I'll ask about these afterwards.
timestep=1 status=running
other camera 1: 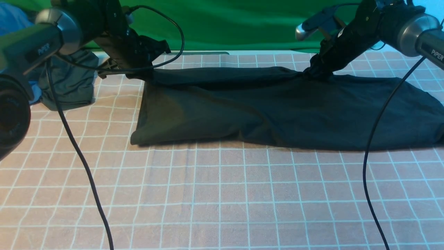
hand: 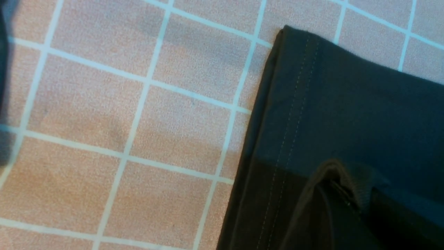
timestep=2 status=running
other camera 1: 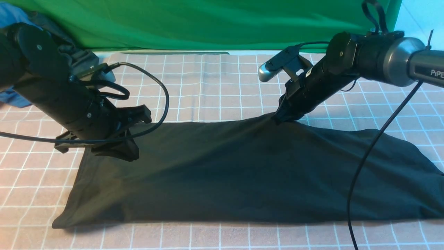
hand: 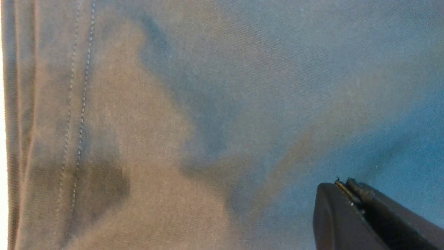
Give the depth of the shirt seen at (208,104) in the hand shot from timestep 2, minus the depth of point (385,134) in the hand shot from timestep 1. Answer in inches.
-1.4 inches
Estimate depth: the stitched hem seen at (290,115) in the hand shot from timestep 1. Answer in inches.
roughly 6.8 inches
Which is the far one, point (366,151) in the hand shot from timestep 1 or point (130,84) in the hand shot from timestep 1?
point (366,151) in the hand shot from timestep 1
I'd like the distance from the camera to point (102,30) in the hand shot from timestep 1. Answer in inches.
roughly 6.0 inches
